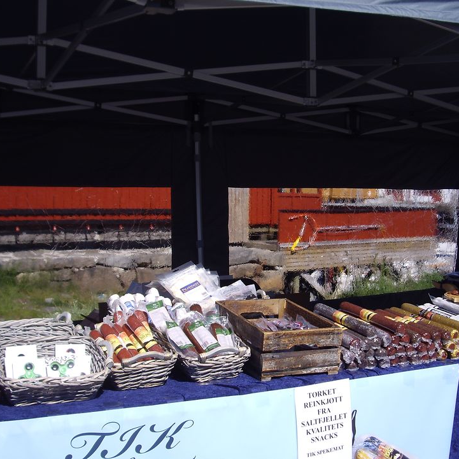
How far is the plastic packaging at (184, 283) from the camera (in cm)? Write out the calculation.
Edges: (157, 278), (215, 303)
Actual span: about 30.2 cm
Span in the image = sqrt((215 - 157)^2 + (303 - 278)^2) = 63 px
Focal length: about 560 px
Distance from the camera = focal length * actual span / span in the image = 560 * 30.2 / 63 = 268.4 cm
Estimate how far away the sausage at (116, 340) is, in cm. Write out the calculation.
Edges: (103, 322), (124, 360)
Actual span: about 15.7 cm
Span in the image = sqrt((124 - 103)^2 + (360 - 322)^2) = 43 px
Distance from the camera = focal length * actual span / span in the image = 560 * 15.7 / 43 = 204.5 cm
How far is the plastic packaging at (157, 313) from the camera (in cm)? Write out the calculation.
Edges: (147, 294), (165, 331)
Actual span: about 17.0 cm
Span in the image = sqrt((165 - 147)^2 + (331 - 294)^2) = 41 px
Distance from the camera = focal length * actual span / span in the image = 560 * 17.0 / 41 = 232.2 cm
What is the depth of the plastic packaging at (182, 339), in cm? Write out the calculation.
Edges: (167, 321), (193, 357)
Actual span: about 16.3 cm
Span in the image = sqrt((193 - 167)^2 + (357 - 321)^2) = 44 px
Distance from the camera = focal length * actual span / span in the image = 560 * 16.3 / 44 = 207.5 cm
